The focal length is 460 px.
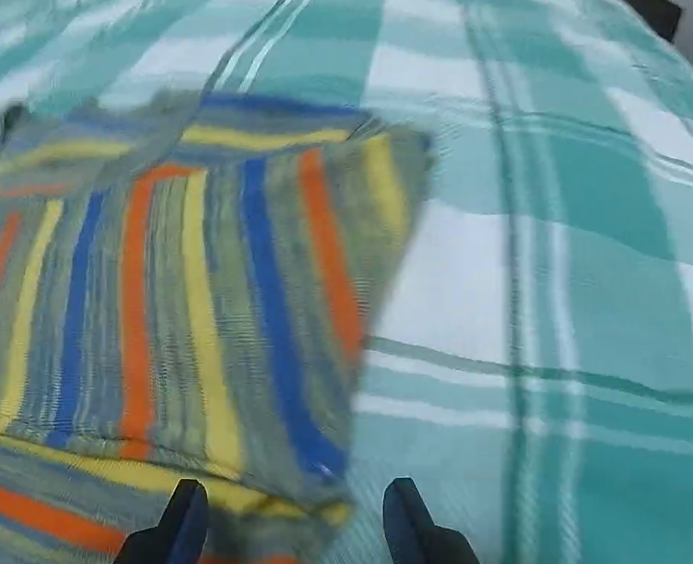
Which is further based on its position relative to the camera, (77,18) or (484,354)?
(77,18)

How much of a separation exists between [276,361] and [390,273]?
0.051 meters

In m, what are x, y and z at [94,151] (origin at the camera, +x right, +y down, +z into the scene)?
(-0.125, -0.073, 0.204)

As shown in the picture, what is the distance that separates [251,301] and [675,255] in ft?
0.624

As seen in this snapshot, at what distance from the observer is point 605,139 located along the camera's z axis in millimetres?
227

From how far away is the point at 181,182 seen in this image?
0.188 m

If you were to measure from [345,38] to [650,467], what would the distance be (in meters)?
0.310

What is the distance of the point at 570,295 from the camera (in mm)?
160

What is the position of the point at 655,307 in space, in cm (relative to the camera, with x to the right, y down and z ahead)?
(12.8, 0.3, 15.9)

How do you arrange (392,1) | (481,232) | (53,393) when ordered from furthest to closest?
(392,1) → (481,232) → (53,393)

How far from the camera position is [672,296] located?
0.162 meters

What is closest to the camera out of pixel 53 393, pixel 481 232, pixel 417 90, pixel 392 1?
pixel 53 393

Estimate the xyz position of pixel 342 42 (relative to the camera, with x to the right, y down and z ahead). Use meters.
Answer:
(0.002, -0.170, 0.294)

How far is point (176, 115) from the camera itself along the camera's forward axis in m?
0.221

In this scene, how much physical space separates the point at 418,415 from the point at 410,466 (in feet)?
0.050

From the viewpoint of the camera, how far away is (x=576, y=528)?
111 millimetres

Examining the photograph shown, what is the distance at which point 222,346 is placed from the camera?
14.1 cm

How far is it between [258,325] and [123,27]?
36.6cm

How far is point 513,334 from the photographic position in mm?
148

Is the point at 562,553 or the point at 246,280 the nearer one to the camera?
the point at 562,553

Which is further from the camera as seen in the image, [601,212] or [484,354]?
[601,212]

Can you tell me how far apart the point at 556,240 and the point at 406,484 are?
0.123 meters

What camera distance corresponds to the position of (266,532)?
109mm
